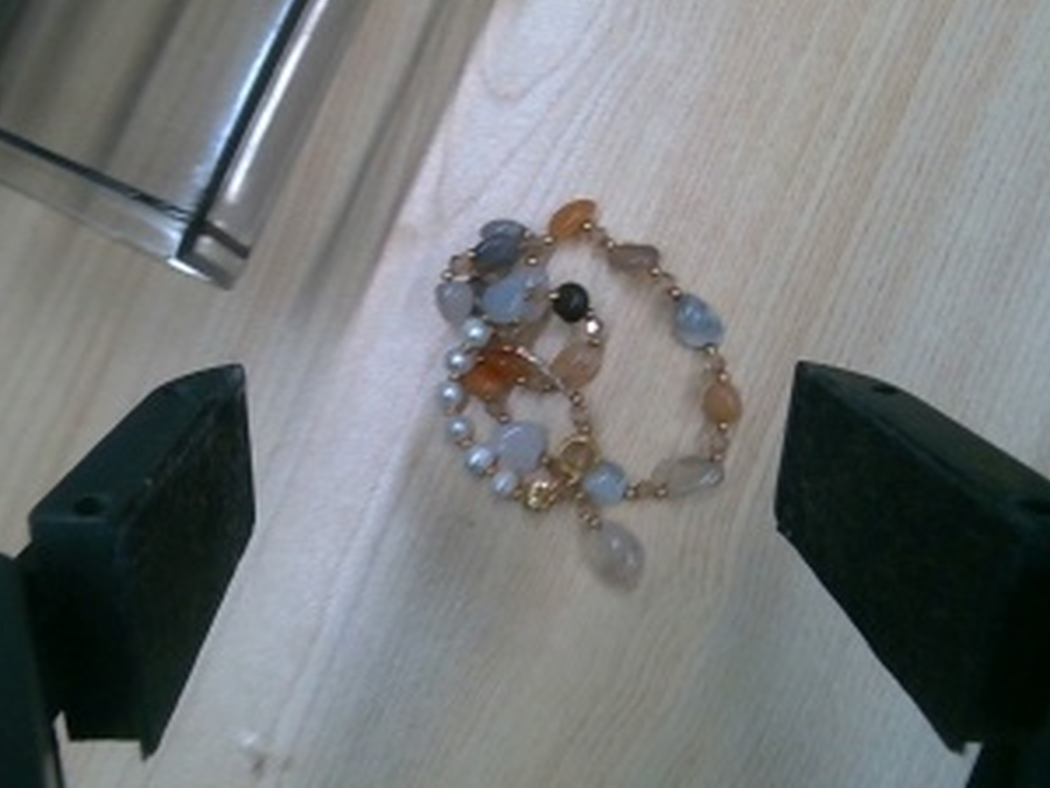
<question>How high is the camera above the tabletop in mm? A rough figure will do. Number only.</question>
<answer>152</answer>
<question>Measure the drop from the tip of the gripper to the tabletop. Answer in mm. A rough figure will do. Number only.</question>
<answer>38</answer>
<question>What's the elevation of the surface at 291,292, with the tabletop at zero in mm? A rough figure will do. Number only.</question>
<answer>0</answer>
